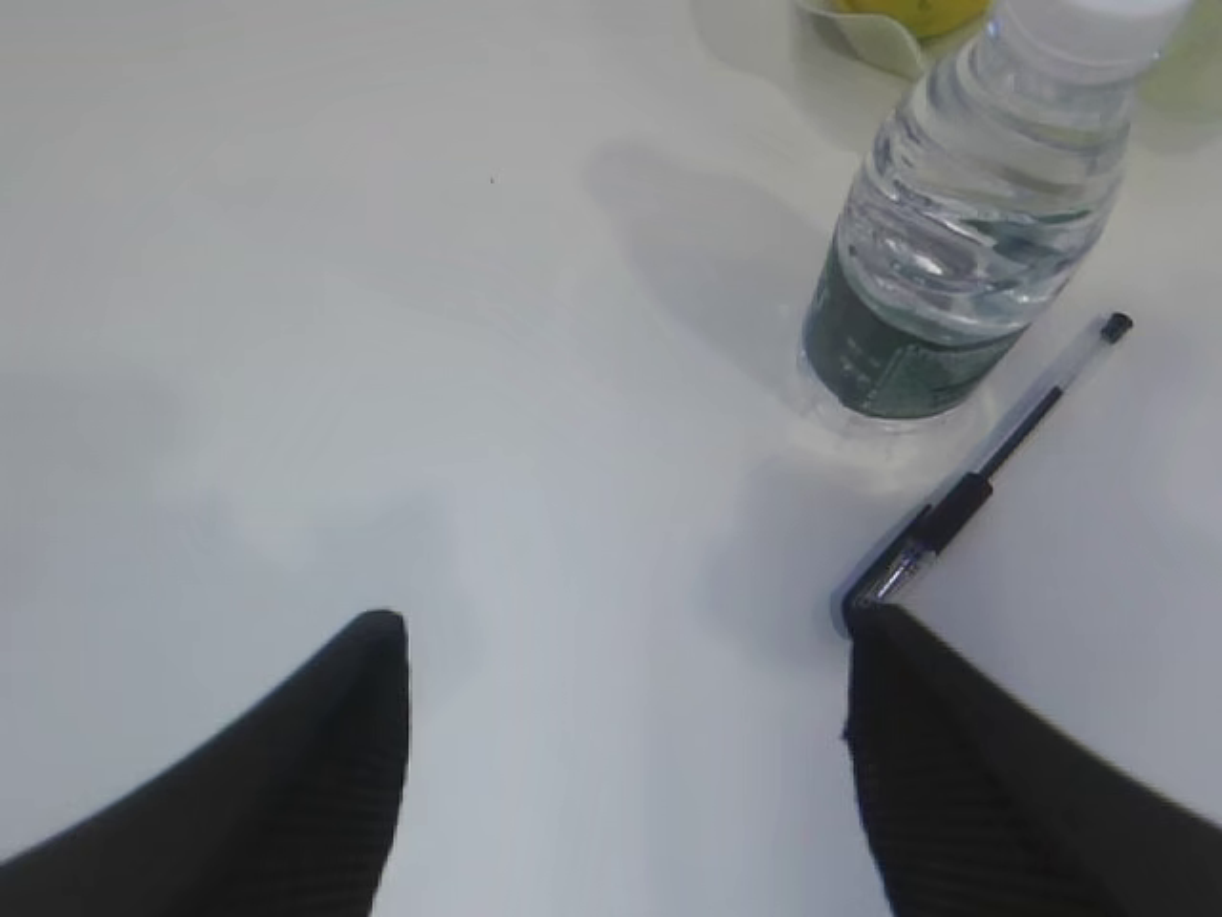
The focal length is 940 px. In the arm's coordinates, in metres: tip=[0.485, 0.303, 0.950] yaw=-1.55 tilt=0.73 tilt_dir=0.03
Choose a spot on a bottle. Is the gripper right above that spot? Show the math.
Bottle: pixel (982, 195)
Going straight down, the gripper lands at: (622, 741)
Error right in the picture ≈ 0.076 m
Error up in the picture ≈ 0.107 m
Picture right, in the arm's axes = (cos(yaw), sin(yaw)) = (cos(-1.55), sin(-1.55)) = (0.021, -1.000)
Picture up, in the arm's axes = (-sin(yaw), cos(yaw)) = (1.000, 0.021)
Move = error right × picture right + error up × picture up = 0.076 × (0.021, -1.000) + 0.107 × (1.000, 0.021) = (0.109, -0.074) m
Goal = tip + move = (0.485, 0.303) + (0.109, -0.074) = (0.594, 0.229) m
Distance to move = √(0.109² + (-0.074)²) = 0.132 m
Lined up (within 0.02 m)? 0.132 ≥ 0.02, so no
